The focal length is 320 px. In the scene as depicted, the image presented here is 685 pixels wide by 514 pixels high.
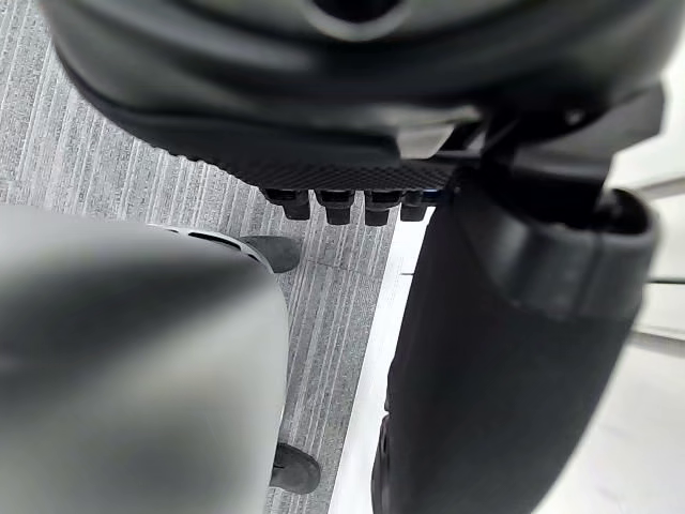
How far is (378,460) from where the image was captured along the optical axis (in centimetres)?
9.1

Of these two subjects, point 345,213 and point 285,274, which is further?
point 285,274

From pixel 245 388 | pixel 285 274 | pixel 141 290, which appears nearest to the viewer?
pixel 141 290

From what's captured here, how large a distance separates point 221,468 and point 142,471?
2.5 centimetres

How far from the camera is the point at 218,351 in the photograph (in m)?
0.117

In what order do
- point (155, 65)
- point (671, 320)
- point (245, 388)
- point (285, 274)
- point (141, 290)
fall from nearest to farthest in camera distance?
point (155, 65) < point (141, 290) < point (245, 388) < point (671, 320) < point (285, 274)

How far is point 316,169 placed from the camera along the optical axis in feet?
0.230

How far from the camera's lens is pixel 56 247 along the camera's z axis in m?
0.096

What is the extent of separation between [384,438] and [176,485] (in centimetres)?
5.5

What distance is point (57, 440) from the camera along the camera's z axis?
0.081m

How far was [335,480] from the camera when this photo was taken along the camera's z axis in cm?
63.9

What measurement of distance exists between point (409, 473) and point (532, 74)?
0.073 meters

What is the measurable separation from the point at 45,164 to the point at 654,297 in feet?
2.617

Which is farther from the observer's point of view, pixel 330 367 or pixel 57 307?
pixel 330 367

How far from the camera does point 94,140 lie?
0.546m

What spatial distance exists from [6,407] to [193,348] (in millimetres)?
44

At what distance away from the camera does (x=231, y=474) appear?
0.098 meters

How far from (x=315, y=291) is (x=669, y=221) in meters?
0.525

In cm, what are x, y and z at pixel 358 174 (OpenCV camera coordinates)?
(0.0, -2.2, 7.0)

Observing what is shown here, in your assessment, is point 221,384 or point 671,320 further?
point 671,320

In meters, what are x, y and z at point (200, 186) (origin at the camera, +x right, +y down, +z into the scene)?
(-0.280, -0.155, 0.576)

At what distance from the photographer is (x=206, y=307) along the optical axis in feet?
0.393

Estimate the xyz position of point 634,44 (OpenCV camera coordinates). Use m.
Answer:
(0.036, -0.029, 0.040)
